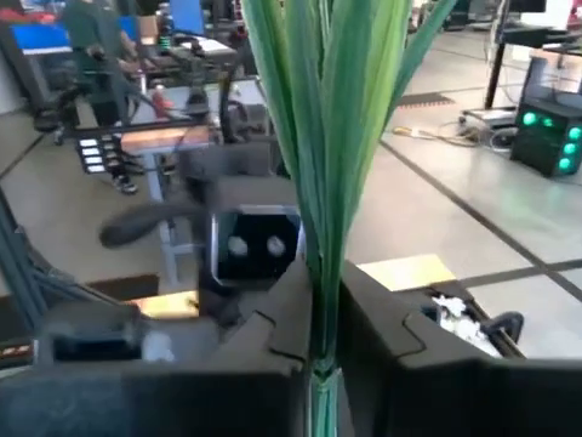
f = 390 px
Q1. If I'm looking through this camera, how far away is the green stems at column 331, row 134 (m)? Number only.
A1. 0.10

Q2. Camera distance of the point at column 469, row 39 (m)? Number only.
A2. 5.61

Q3. Find the real distance, not the image one, between the green stems at column 331, row 134 and the point at column 511, row 327. I need it in m. Number only.
A3. 0.74

Q4. Measure the point at column 43, row 200 to the point at column 486, row 347, straight line. I need it in m. Number only.
A4. 3.32

